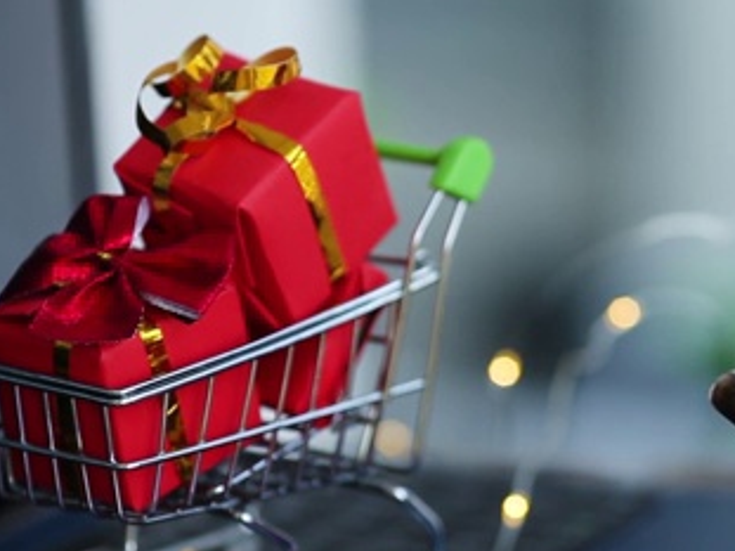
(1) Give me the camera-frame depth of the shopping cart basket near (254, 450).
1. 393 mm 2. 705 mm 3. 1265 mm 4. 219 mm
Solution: 2.
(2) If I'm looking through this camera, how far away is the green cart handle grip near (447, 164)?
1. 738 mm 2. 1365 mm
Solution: 1.
